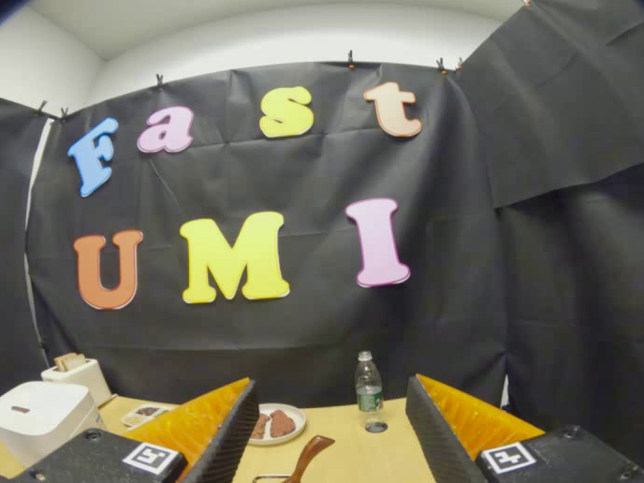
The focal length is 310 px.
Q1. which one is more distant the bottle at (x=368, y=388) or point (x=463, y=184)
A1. Point (x=463, y=184) is further away.

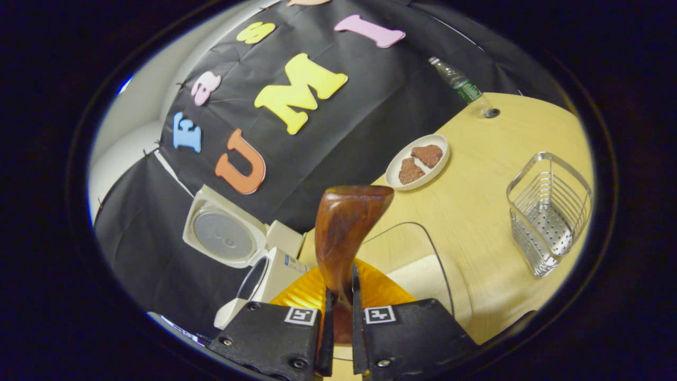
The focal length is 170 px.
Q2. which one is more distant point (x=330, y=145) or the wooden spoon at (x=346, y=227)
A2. Point (x=330, y=145) is further away.

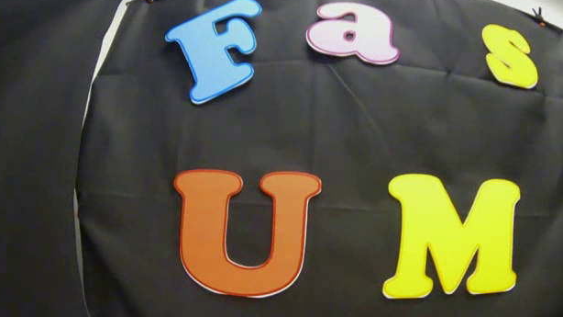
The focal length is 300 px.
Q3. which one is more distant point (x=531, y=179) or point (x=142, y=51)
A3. Point (x=142, y=51) is further away.

